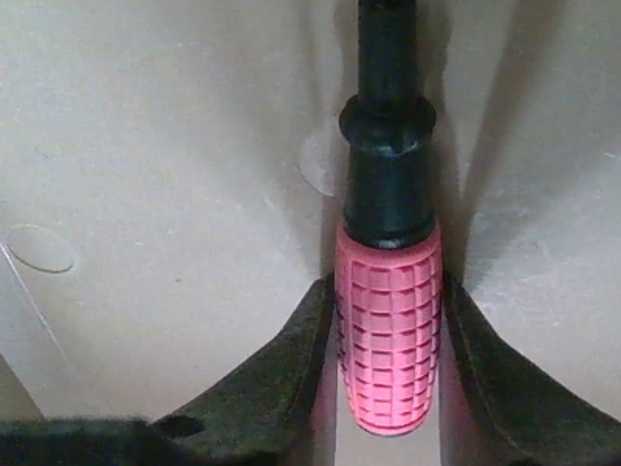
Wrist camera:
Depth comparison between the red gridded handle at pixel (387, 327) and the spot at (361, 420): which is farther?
spot at (361, 420)
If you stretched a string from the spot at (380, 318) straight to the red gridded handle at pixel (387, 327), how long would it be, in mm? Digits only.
3
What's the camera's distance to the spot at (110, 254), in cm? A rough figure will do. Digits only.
16
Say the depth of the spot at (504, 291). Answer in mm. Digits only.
144
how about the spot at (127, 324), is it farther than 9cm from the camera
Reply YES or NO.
YES
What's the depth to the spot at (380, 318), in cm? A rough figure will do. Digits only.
13
